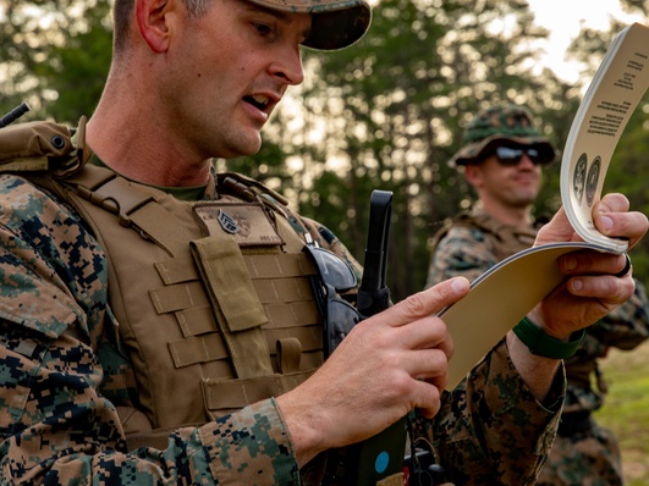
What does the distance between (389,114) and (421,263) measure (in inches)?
246

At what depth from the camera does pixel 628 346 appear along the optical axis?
4.76 metres

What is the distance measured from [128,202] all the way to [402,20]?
34175 millimetres

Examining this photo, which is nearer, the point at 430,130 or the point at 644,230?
the point at 644,230

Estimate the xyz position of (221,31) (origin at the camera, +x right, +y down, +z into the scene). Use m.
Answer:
(-0.20, -0.41, 1.96)

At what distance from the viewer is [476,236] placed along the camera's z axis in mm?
4647

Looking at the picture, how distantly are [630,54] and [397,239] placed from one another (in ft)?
124

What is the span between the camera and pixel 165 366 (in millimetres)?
1769

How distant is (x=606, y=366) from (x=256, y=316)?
18.8 metres

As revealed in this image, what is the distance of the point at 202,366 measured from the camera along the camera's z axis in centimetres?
181

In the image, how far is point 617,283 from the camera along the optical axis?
1865 millimetres

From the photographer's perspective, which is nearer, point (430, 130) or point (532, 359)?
point (532, 359)

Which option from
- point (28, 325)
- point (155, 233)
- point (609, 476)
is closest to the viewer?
point (28, 325)

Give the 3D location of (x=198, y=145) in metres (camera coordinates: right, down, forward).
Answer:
(-0.26, -0.20, 2.05)

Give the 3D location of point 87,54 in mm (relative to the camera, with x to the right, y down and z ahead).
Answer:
(-6208, -4945, 26325)

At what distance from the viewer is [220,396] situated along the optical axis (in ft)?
5.87

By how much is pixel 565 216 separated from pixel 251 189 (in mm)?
761

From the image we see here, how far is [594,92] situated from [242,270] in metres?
0.73

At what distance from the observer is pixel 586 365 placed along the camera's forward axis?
14.7 ft

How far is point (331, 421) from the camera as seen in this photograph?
1599 millimetres

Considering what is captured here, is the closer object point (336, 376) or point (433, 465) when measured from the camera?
point (336, 376)

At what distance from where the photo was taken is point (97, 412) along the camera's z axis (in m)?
1.62

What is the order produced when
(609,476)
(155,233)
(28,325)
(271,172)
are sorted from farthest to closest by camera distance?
(271,172) > (609,476) > (155,233) > (28,325)
